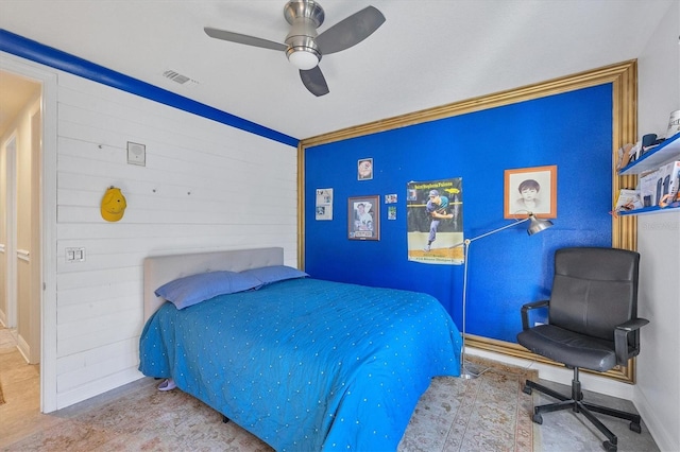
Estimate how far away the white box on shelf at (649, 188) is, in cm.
174.5
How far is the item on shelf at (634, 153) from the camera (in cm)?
193.0
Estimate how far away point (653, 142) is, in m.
1.75
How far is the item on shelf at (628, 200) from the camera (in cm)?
208.5
